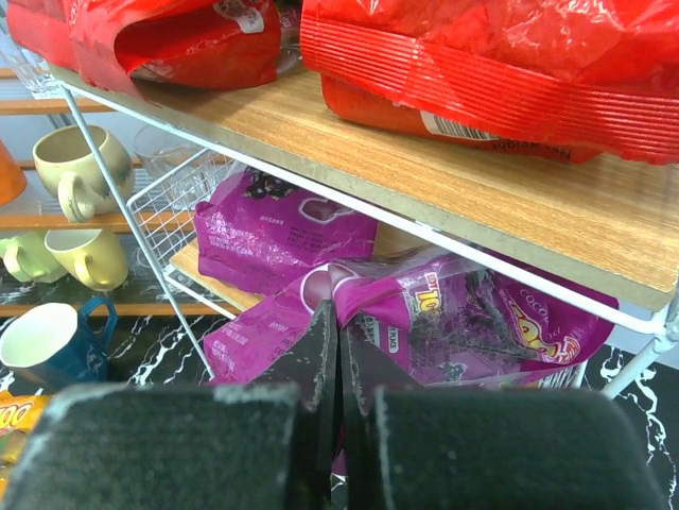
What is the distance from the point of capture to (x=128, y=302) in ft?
2.013

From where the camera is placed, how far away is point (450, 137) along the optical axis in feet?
0.476

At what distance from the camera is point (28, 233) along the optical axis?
0.556 m

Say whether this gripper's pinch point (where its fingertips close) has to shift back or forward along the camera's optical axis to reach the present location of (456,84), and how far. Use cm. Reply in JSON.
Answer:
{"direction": "back", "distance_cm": 3.2}

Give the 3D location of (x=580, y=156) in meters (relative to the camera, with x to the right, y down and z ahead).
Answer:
(0.080, -0.035, 0.138)

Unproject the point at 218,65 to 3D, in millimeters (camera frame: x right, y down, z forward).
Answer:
(-50, -78, 165)

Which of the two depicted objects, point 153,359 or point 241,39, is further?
point 153,359

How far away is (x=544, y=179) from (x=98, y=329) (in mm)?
639

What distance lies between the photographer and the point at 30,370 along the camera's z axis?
445mm

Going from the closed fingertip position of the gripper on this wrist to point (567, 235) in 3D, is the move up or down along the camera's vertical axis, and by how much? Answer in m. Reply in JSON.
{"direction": "up", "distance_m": 0.026}

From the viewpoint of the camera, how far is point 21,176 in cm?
56.3

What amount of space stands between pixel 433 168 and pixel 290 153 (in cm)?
5.3

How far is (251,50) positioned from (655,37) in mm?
140

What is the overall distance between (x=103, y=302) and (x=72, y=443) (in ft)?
1.826

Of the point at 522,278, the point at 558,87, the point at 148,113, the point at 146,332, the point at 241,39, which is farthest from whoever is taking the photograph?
the point at 146,332

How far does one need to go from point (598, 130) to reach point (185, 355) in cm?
56.2

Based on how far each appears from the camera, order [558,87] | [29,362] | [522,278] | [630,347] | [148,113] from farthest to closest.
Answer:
1. [630,347]
2. [29,362]
3. [148,113]
4. [522,278]
5. [558,87]

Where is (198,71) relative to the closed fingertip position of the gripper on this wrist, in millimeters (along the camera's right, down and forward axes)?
(-55, -93, 12)

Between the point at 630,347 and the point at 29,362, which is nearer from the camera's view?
the point at 29,362

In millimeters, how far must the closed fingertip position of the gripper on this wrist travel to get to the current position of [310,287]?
17

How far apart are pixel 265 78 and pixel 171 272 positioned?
21.4 cm

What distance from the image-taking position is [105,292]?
2.074ft

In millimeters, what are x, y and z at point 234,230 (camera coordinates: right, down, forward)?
(-76, -21, 290)

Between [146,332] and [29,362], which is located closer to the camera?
[29,362]

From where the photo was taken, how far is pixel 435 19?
11.3 cm

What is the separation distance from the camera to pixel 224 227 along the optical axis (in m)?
0.293

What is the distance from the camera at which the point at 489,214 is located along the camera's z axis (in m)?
0.129
